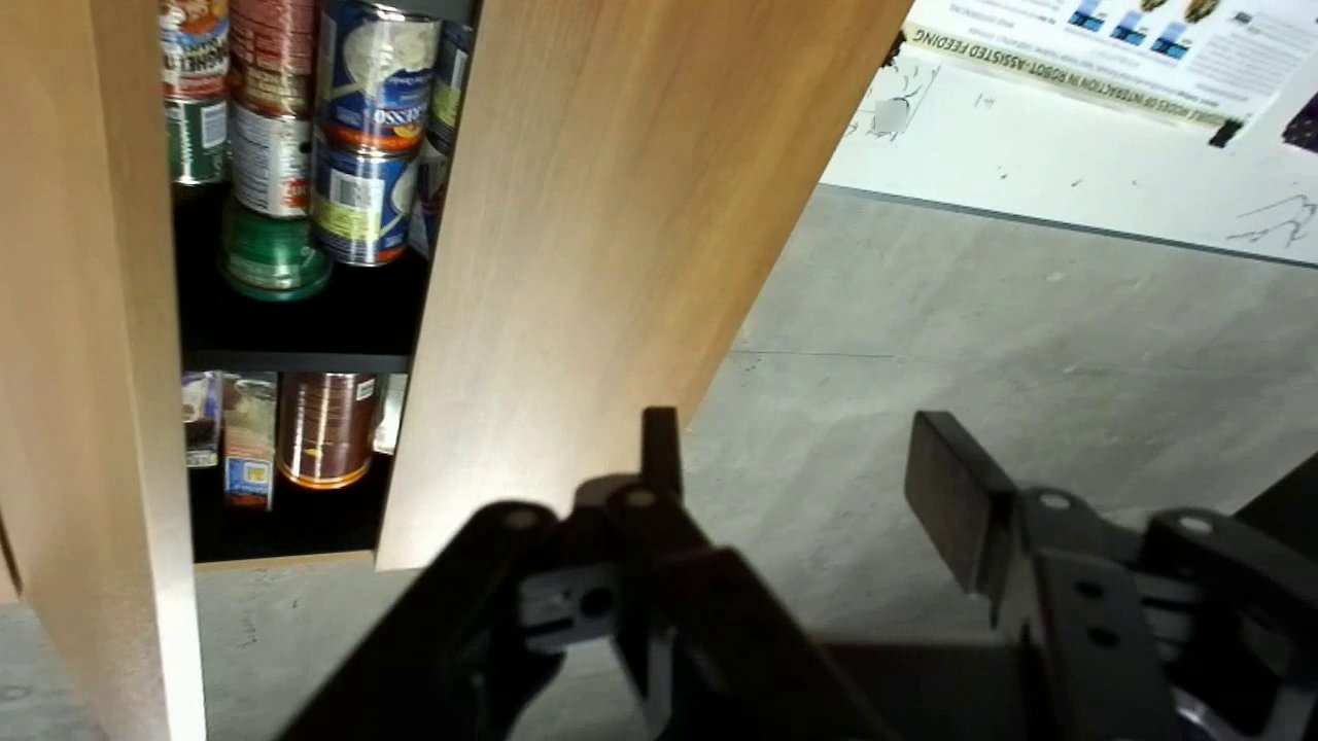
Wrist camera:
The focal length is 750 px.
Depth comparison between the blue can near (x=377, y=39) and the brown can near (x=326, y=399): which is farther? the brown can
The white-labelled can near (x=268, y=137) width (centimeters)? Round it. I'd estimate 6 cm.
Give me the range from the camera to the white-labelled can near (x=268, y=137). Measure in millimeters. Close to 574 mm.
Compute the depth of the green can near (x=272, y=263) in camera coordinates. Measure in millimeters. Its depth is about 624 mm.
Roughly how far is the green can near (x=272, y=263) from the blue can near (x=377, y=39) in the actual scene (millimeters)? About 218 mm.
